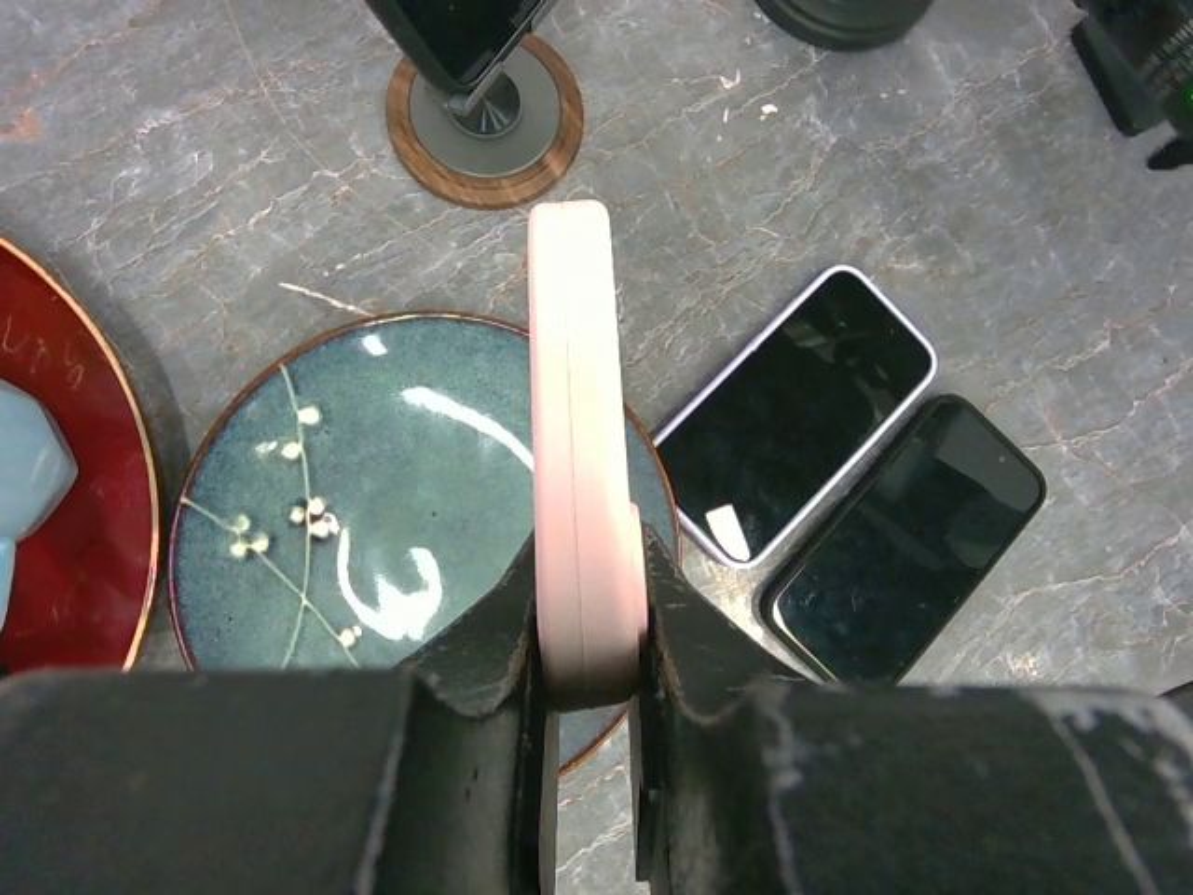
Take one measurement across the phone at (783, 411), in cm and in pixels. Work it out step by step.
Real size: about 7.7 cm
Edge pixels: (732, 359), (845, 473)
Apparent size = sqrt((845 - 732)^2 + (473 - 359)^2) = 161 px
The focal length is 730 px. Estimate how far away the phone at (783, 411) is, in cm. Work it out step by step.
Depth = focal length * real size / apparent size = 730 * 7.7 / 161 = 34.9 cm
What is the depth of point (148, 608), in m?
0.29
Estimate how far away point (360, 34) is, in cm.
34.9
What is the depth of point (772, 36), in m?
0.38
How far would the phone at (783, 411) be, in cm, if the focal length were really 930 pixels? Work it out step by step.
Depth = focal length * real size / apparent size = 930 * 7.7 / 161 = 44.5 cm
